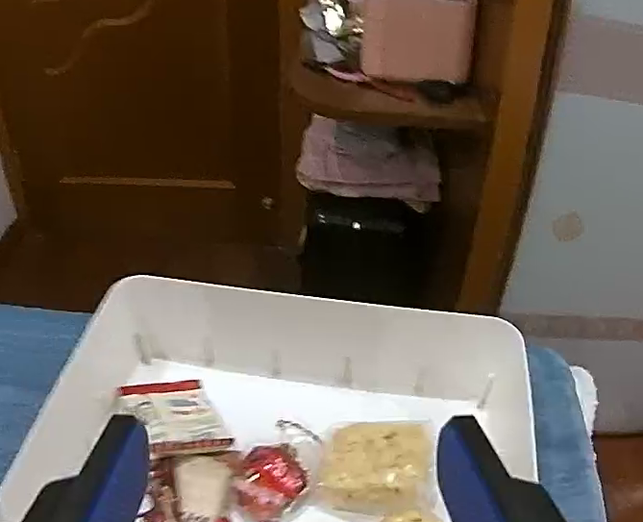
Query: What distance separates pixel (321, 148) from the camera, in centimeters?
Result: 119.4 centimeters from the camera.
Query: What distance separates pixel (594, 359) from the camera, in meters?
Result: Close to 1.062 meters.
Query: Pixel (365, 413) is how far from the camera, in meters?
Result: Its depth is about 0.459 meters.
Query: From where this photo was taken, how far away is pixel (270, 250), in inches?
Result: Roughly 66.4 inches from the viewpoint.
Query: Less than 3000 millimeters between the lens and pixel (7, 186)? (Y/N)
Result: Y
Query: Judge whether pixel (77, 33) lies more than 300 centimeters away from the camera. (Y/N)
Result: N
